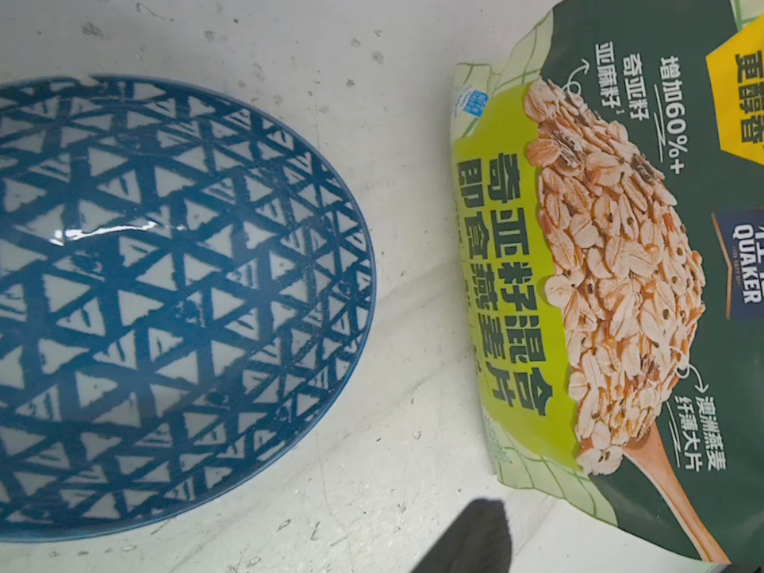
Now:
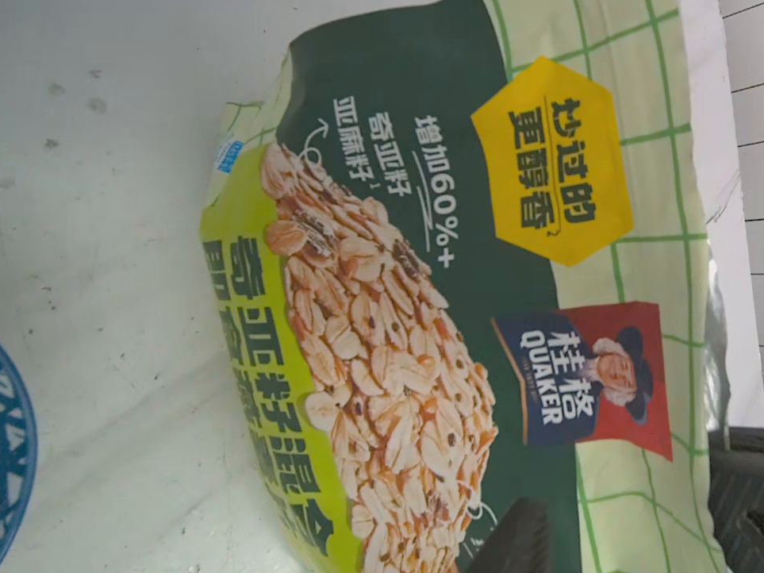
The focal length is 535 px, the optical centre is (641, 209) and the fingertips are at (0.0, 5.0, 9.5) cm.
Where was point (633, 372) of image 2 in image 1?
out of view
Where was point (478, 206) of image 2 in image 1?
[705, 127]
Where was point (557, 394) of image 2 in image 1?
[757, 280]
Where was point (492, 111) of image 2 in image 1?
[722, 54]
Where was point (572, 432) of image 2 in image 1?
out of view
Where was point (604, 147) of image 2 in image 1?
out of view
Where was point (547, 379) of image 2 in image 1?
[750, 267]
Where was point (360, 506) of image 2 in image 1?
[578, 373]
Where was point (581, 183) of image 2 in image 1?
out of view
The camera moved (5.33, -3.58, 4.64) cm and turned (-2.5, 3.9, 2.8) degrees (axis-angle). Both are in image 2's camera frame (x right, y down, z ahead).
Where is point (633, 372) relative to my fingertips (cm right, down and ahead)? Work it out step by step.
Same point in image 1: out of view, so can't triangulate
Depth by eye ≈ 13.4 cm
Right of the camera ≈ -0.2 cm
Down from the camera ≈ 3.8 cm
Offset = (right, down, depth) − fingertips = (-0.2, 3.8, 13.4) − (0.0, 5.0, 9.5) = (-0.2, -1.2, 3.9) cm
Would closing now pinch that exact spot? no
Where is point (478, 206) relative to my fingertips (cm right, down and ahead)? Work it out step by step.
Same point in image 1: (705, 127)
Lens distortion: small
Corrected for the turn = (705, 127) rotated by (2.5, -3.9, -2.8) degrees = (664, 101)
Parallax in x = 664 − 478 = 186 px
Pixels from centre = 664 − 641 = 23 px
Depth = (focal length × move right − pixels from centre × move ahead) / parallax = (535 × 5.33 − 23 × 4.64) / 186 = (2851.55 − 106.72) / 186 = 2744.83 / 186 = 14.8 cm
Right of the camera = (x − centre x) × depth / focal length = (478 − 641) × 14.8 / 535 = -4.5 cm
Down from the camera = (y − centre y) × depth / focal length = (206 − 209) × 14.8 / 535 = -0.1 cm
Offset = (right, down, depth) − fingertips = (-4.5, -0.1, 14.8) − (0.0, 5.0, 9.5) = (-4.5, -5.1, 5.3) cm
Would closing now pinch that exact spot? no
